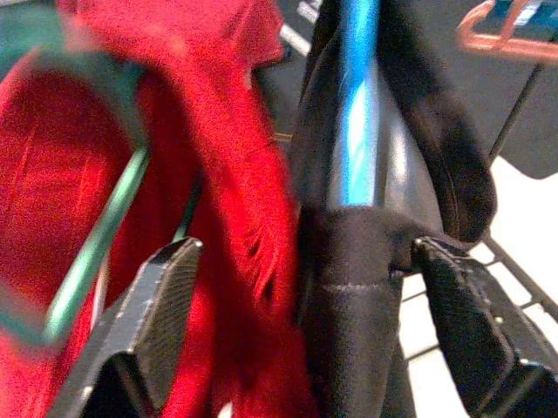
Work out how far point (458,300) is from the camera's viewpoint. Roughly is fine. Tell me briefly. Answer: From the lens, point (458,300) is about 8 centimeters away.
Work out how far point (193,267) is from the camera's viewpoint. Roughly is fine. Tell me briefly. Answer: From the lens, point (193,267) is about 10 centimeters away.
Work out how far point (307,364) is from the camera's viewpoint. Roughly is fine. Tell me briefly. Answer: From the lens, point (307,364) is about 10 centimeters away.
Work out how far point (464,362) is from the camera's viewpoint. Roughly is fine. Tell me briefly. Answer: From the lens, point (464,362) is about 8 centimeters away.
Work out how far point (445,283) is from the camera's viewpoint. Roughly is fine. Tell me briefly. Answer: From the lens, point (445,283) is about 9 centimeters away.
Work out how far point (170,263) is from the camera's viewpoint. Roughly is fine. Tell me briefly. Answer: From the lens, point (170,263) is about 9 centimeters away.
